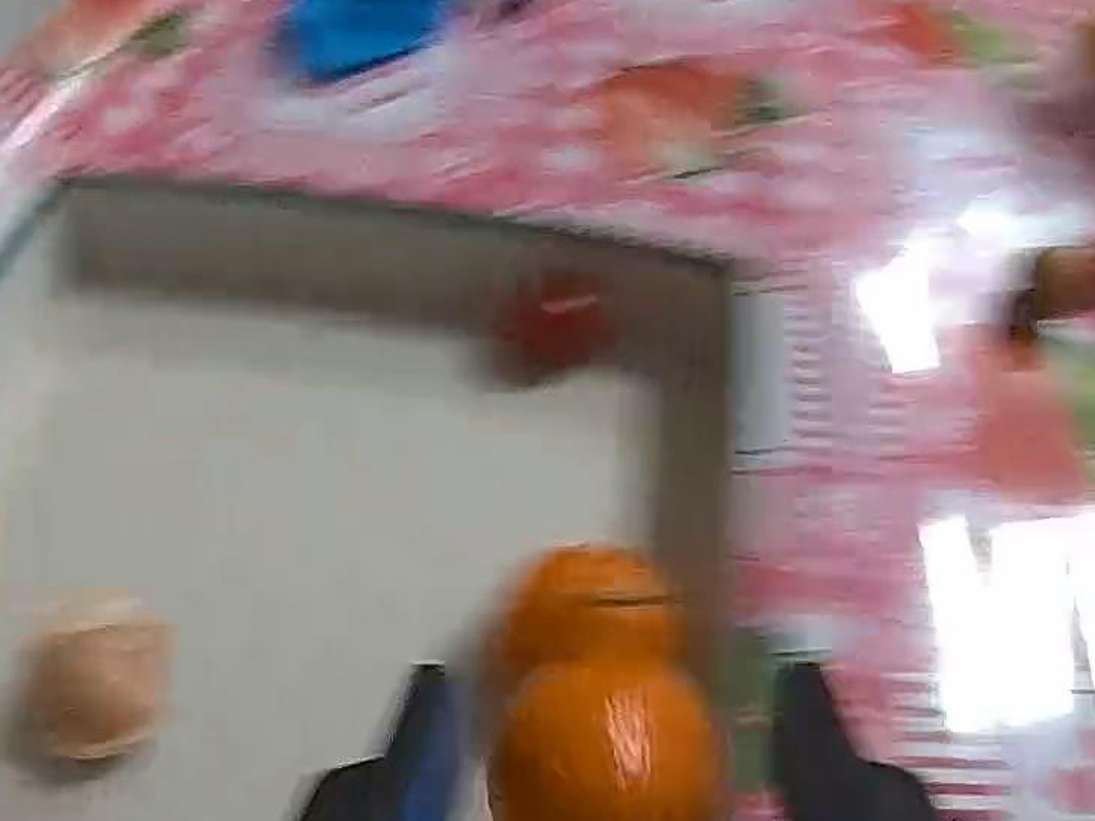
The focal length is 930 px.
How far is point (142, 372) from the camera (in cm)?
23.6
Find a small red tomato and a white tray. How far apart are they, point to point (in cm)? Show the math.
Small red tomato: pixel (549, 330), depth: about 24.4 cm
White tray: pixel (239, 412), depth: about 23.3 cm
Difference across the image: about 8.5 cm
Depth difference = 24.4 - 23.3 = 1.1 cm
Straight-line distance = sqrt(difference across the image^2 + depth difference^2) = sqrt(8.5^2 + 1.1^2) = 8.6 cm
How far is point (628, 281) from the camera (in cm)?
24.5
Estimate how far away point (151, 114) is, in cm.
30.9
